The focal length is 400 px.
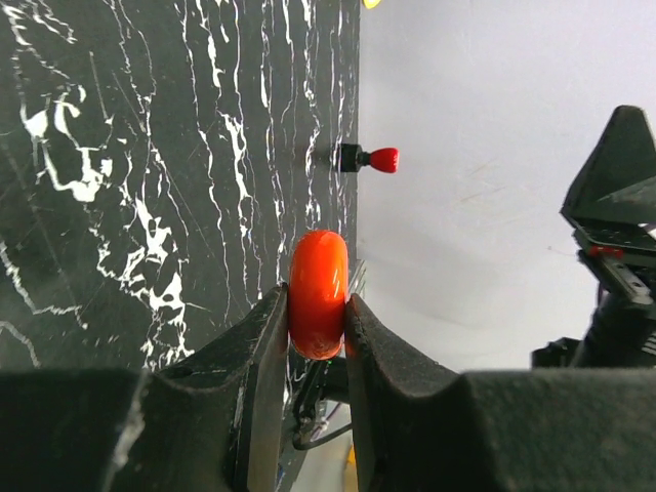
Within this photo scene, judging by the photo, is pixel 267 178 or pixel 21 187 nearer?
pixel 21 187

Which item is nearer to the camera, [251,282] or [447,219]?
[251,282]

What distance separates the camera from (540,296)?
2.342ft

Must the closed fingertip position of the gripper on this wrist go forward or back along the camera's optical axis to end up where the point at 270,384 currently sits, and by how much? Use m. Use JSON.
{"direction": "back", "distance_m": 0.046}

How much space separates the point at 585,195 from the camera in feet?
0.918

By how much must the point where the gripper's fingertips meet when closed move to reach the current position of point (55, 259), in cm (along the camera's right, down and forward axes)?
(-10.2, -1.5, 0.6)

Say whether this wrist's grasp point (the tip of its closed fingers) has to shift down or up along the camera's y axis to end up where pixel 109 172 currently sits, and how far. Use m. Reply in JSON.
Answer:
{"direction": "up", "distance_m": 0.053}

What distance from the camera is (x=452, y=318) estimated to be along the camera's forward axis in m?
0.789

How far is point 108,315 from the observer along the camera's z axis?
185 mm

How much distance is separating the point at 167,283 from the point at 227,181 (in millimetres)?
84

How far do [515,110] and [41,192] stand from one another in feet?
2.077

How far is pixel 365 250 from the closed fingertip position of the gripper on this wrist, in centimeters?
63.4

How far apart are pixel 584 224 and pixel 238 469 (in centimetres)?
29.9

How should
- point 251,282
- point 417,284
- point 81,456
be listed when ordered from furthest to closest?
1. point 417,284
2. point 251,282
3. point 81,456

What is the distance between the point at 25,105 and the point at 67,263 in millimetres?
60

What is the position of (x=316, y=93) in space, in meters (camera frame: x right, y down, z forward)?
(-0.005, -0.167, 0.432)

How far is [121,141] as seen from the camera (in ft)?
0.594

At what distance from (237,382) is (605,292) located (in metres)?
0.298

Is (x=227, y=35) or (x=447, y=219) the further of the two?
(x=447, y=219)

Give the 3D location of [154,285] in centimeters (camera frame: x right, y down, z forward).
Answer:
(-8.9, 2.0, 21.4)

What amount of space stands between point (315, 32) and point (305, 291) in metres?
0.360

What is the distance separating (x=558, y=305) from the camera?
711 millimetres

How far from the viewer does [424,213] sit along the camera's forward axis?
712 mm

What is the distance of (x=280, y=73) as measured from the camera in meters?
0.337

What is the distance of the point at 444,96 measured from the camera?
623 millimetres

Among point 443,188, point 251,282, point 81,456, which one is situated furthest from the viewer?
point 443,188

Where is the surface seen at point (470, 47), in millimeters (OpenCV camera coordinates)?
(221, -296, 585)
